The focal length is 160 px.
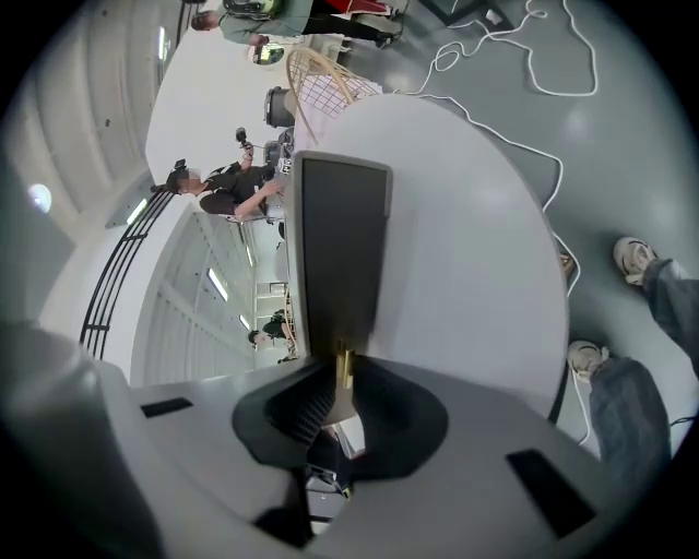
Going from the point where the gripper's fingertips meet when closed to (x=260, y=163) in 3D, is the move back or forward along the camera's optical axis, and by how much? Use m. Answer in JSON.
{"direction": "forward", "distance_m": 2.294}

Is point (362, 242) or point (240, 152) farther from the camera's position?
point (240, 152)

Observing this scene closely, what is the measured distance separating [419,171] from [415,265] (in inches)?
1.48

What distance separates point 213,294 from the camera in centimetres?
328.1

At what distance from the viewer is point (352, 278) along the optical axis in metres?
0.09

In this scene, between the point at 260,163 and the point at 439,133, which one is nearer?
the point at 439,133

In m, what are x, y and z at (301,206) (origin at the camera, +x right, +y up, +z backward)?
(-0.021, 0.032, -0.071)

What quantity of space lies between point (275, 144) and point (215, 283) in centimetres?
288.8

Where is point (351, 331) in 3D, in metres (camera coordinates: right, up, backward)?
(0.002, -0.036, -0.104)

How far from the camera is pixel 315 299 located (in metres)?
0.09

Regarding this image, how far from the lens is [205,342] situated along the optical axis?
2.64m

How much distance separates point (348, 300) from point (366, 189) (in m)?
0.06

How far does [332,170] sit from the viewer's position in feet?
0.23

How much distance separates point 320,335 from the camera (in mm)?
98

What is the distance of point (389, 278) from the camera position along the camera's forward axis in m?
0.09

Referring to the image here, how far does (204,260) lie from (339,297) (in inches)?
170.37

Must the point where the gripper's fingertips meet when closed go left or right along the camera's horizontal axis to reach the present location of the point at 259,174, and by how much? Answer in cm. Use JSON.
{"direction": "left", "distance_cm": 67.6}

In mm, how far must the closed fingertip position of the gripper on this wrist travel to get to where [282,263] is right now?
896

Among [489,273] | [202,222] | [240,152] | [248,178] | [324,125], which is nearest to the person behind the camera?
[489,273]

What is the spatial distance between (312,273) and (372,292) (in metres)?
0.04

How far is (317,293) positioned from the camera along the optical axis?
0.09m

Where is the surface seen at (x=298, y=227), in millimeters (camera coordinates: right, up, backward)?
(-23, 23, -74)

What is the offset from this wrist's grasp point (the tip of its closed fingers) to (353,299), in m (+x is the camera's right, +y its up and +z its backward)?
(0.010, 0.039, 0.010)

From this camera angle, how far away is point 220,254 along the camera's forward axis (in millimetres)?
3770

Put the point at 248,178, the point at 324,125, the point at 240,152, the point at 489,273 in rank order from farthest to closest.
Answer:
the point at 240,152, the point at 248,178, the point at 324,125, the point at 489,273

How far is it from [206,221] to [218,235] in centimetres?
97.3

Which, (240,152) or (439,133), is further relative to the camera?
(240,152)
